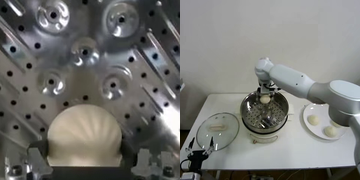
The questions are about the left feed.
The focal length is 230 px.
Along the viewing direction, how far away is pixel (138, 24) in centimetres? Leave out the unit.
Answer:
25.0
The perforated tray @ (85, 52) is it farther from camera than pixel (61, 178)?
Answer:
Yes
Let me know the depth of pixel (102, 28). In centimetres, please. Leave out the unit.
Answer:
24.7
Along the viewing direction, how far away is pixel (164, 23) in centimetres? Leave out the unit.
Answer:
25.3
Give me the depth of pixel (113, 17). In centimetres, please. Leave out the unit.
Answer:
24.4
